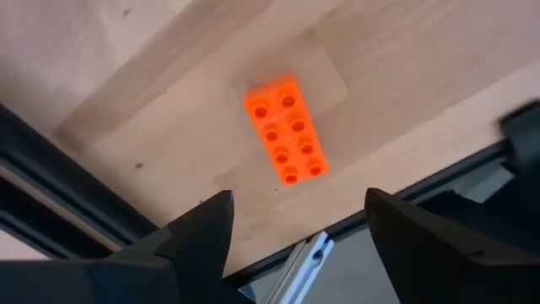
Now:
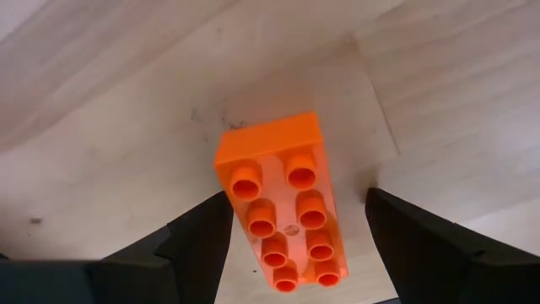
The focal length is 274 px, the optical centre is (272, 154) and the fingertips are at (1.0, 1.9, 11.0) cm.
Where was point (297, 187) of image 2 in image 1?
[287, 107]
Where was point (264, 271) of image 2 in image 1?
[279, 169]
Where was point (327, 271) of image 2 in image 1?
[313, 164]
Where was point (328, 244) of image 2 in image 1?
[310, 143]
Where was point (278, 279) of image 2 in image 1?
[286, 174]
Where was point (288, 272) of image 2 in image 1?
[292, 167]
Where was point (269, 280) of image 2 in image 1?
[280, 176]
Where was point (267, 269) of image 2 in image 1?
[278, 167]
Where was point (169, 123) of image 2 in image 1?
[217, 89]
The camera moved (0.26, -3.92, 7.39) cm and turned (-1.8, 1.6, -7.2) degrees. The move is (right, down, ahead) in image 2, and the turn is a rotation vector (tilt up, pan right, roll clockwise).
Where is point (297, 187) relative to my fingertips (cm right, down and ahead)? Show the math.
In image 1: (287, 107)
Lens distortion: small
Corrected for the turn = (287, 107) rotated by (1.8, -1.6, 7.2) degrees = (286, 100)
Disparity in y = 100 - 187 = -87 px
Pixels from centre = 100 - 154 = -54 px
Depth = (focal length * move down - pixels from centre * move ahead) / disparity = (274 * (-3.92) - (-54) * 7.39) / (-87) = (-1074.08 - (-399.06)) / (-87) = -675.02 / (-87) = 7.8 cm
Right of the camera = (x - centre x) * depth / focal length = (297 - 272) * 7.8 / 274 = 0.7 cm
Down from the camera = (y - centre y) * depth / focal length = (187 - 154) * 7.8 / 274 = 0.9 cm
Offset = (right, down, depth) - fingertips = (0.7, 0.9, 7.8) - (1.0, 1.9, 11.0) = (-0.3, -1.0, -3.2) cm
Between the fingers? no
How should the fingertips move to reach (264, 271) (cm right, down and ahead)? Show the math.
In image 1: (279, 169)
Lens distortion: small
Corrected for the turn = (279, 169) rotated by (1.8, -1.6, 7.2) degrees = (270, 161)
Disparity in y = 161 - 271 = -110 px
Pixels from centre = 161 - 154 = 7 px
Depth = (focal length * move down - pixels from centre * move ahead) / disparity = (274 * (-3.92) - 7 * 7.39) / (-110) = (-1074.08 - 51.73) / (-110) = -1125.81 / (-110) = 10.2 cm
Right of the camera = (x - centre x) * depth / focal length = (264 - 272) * 10.2 / 274 = -0.3 cm
Down from the camera = (y - centre y) * depth / focal length = (271 - 154) * 10.2 / 274 = 4.4 cm
Offset = (right, down, depth) - fingertips = (-0.3, 4.4, 10.2) - (1.0, 1.9, 11.0) = (-1.3, 2.5, -0.8) cm
Between the fingers? no
